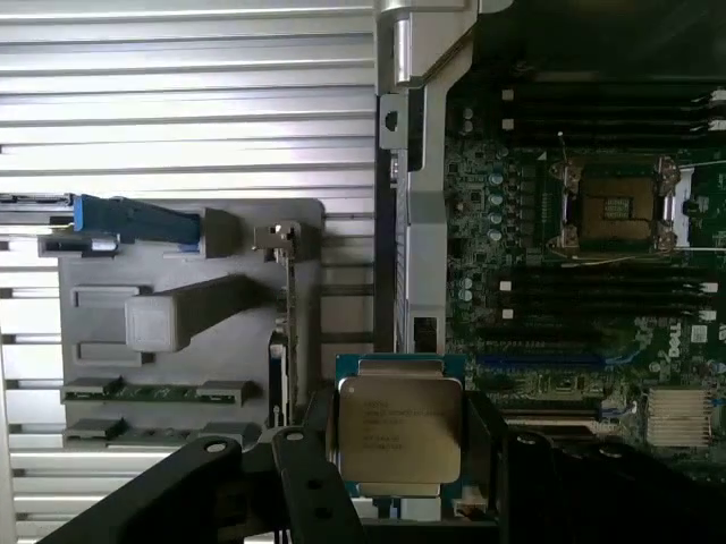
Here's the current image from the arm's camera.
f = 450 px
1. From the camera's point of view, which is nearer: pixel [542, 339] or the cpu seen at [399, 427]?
cpu seen at [399, 427]
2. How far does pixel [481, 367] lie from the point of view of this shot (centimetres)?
34.8
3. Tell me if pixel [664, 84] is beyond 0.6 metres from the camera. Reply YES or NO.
NO.
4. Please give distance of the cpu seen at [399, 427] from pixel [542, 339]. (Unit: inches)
9.6
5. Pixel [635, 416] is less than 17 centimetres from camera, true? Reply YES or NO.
NO.
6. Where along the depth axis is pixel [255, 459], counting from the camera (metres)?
0.100
